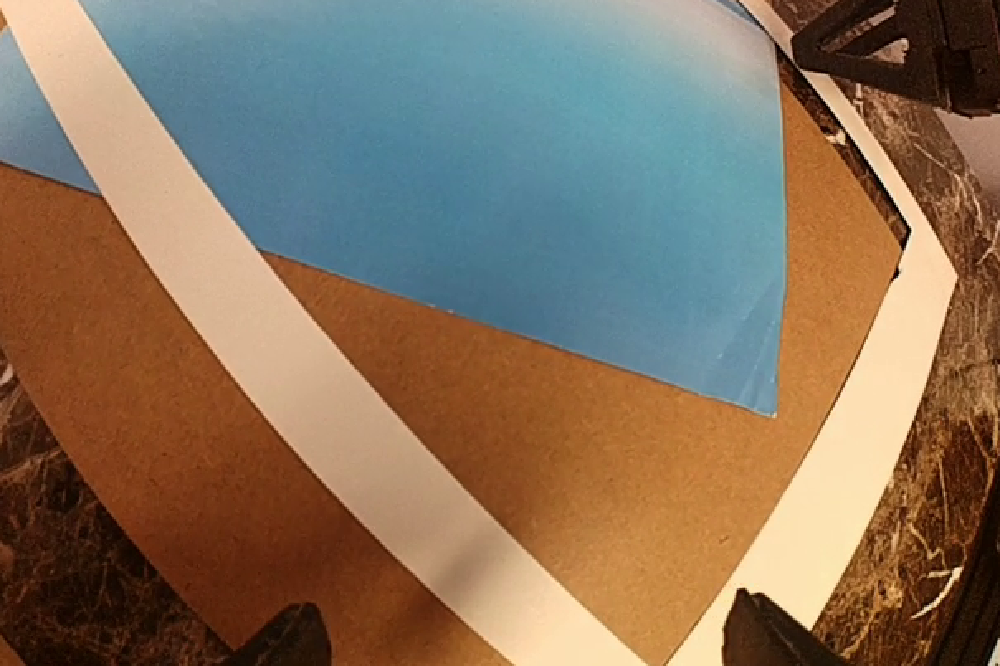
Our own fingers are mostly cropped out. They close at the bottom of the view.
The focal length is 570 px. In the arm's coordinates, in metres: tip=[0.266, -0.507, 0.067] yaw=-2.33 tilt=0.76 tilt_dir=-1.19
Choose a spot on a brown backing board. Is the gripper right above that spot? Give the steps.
Brown backing board: pixel (637, 485)
Where the gripper would land: (458, 590)
Gap right in the picture ≈ 0.054 m
Gap up in the picture ≈ 0.026 m
Picture right, in the arm's axes = (cos(yaw), sin(yaw)) = (cos(-2.33), sin(-2.33)) = (-0.688, -0.725)
Picture up, in the arm's axes = (-sin(yaw), cos(yaw)) = (0.725, -0.688)
Move = gap right × picture right + gap up × picture up = 0.054 × (-0.688, -0.725) + 0.026 × (0.725, -0.688) = (-0.018, -0.057) m
Goal = tip + move = (0.266, -0.507) + (-0.018, -0.057) = (0.248, -0.564) m
Distance to move = √((-0.018)² + (-0.057)²) = 0.060 m
Lined up (within 0.02 m)? 0.060 ≥ 0.02, so no
